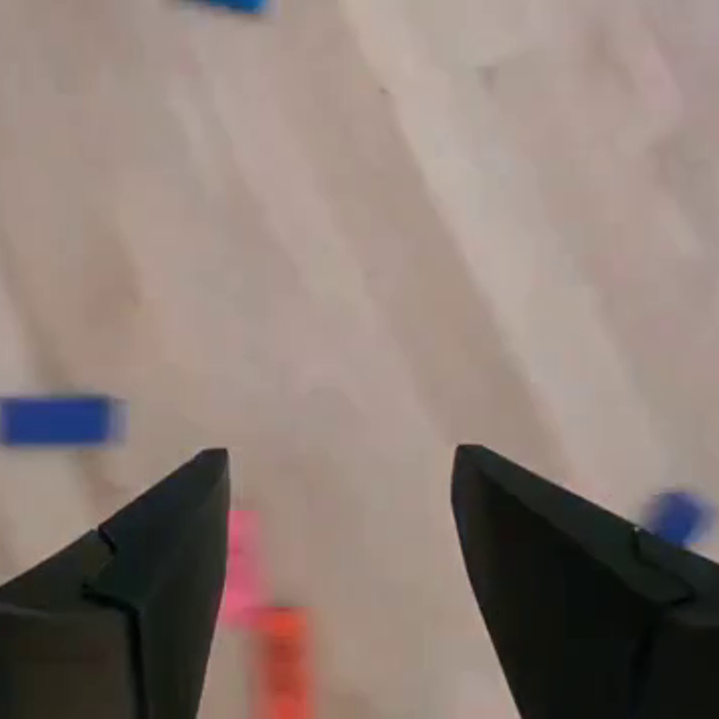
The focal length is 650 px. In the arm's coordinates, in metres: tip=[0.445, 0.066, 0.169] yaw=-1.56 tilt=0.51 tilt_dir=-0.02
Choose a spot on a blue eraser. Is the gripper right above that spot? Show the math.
Blue eraser: at (53, 417)
Where the gripper would land: (298, 463)
Offset right in the picture ≈ -0.106 m
Offset up in the picture ≈ 0.019 m
Picture right, in the arm's axes = (cos(yaw), sin(yaw)) = (cos(-1.56), sin(-1.56)) = (0.011, -1.000)
Picture up, in the arm's axes = (-sin(yaw), cos(yaw)) = (1.000, 0.011)
Move = offset right * picture right + offset up * picture up = -0.106 * (0.011, -1.000) + 0.019 * (1.000, 0.011) = (0.018, 0.106) m
New position = tip + move = (0.445, 0.066) + (0.018, 0.106) = (0.463, 0.172) m
Distance to move = sqrt(0.018^2 + 0.106^2) = 0.108 m
Lined up (within 0.02 m)? 0.108 >= 0.02, so no
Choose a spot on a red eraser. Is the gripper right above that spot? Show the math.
Red eraser: at (279, 659)
Where the gripper would land: (298, 463)
Offset right in the picture ≈ -0.009 m
Offset up in the picture ≈ -0.081 m
Picture right, in the arm's axes = (cos(yaw), sin(yaw)) = (cos(-1.56), sin(-1.56)) = (0.011, -1.000)
Picture up, in the arm's axes = (-sin(yaw), cos(yaw)) = (1.000, 0.011)
Move = offset right * picture right + offset up * picture up = -0.009 * (0.011, -1.000) + (-0.081) * (1.000, 0.011) = (-0.081, 0.008) m
New position = tip + move = (0.445, 0.066) + (-0.081, 0.008) = (0.364, 0.074) m
Distance to move = sqrt((-0.081)^2 + 0.008^2) = 0.081 m
Lined up (within 0.02 m)? 0.081 >= 0.02, so no
